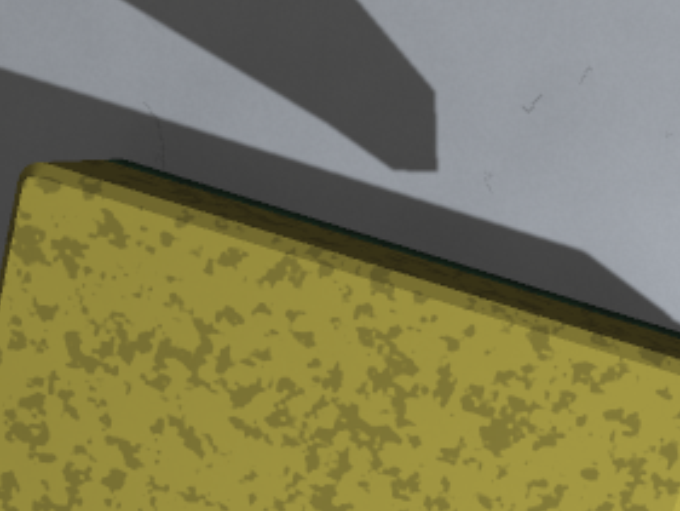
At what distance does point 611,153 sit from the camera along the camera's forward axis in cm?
16.6

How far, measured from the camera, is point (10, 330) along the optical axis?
169 mm

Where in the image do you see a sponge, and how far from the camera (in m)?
(323, 458), 0.158 m

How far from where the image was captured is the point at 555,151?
0.554 feet

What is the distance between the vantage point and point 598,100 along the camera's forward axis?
0.166 m
